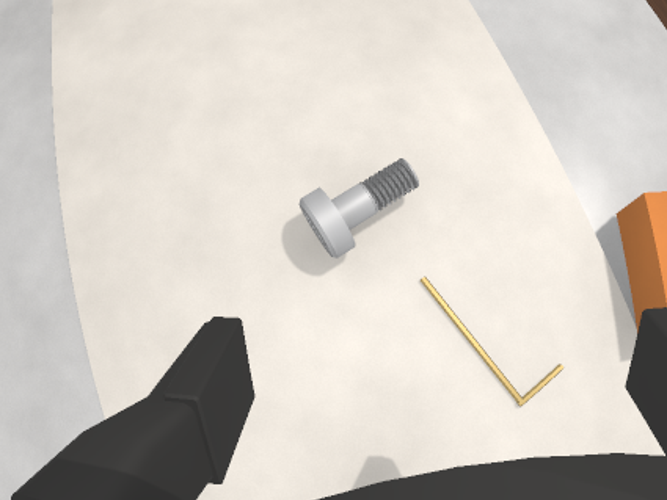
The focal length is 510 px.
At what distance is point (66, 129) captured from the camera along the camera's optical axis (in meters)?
0.262

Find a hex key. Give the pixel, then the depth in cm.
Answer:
(484, 355), 21.6 cm

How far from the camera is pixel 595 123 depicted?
247 mm

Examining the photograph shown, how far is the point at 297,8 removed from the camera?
0.273m

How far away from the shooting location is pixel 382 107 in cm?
25.3

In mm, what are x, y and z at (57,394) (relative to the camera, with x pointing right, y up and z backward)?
(-140, -73, -228)

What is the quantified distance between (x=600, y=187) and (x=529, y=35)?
0.100 m

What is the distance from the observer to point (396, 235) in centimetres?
23.5

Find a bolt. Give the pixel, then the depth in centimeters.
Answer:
(355,206), 21.6 centimeters

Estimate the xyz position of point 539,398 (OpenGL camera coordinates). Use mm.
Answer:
(91, -68, -211)

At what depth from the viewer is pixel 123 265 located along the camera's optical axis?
0.786ft

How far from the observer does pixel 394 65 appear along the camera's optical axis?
0.259 metres

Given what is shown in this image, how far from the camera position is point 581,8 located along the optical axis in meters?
0.267
